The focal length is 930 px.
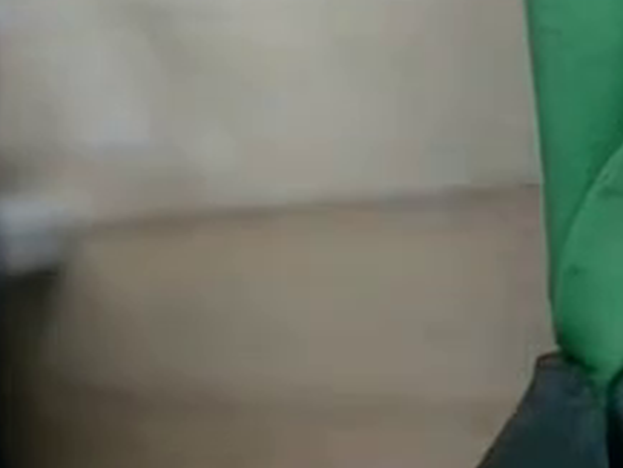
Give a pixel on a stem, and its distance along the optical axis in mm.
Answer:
(610, 67), 108 mm

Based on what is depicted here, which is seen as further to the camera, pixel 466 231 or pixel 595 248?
pixel 466 231

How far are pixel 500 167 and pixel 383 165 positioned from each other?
0.055 feet

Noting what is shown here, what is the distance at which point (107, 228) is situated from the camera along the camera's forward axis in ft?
0.492

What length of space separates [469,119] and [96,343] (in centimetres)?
6.8

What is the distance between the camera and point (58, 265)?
154mm

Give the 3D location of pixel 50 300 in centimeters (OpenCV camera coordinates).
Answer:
(-3.9, 1.0, 15.5)

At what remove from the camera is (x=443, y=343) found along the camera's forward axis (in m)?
0.131

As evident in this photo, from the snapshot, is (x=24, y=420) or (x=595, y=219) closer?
(x=595, y=219)

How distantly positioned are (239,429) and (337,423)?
1.6 cm

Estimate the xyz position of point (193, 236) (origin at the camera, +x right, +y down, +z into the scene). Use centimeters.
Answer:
(-1.6, 0.0, 14.4)

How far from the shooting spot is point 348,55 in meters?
0.133

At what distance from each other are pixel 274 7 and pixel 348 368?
0.053m

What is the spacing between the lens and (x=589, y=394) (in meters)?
0.091

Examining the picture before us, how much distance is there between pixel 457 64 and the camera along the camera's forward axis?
0.127 metres

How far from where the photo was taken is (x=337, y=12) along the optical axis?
0.436 feet

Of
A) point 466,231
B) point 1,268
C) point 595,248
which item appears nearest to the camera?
point 595,248

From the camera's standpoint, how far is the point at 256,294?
141 mm
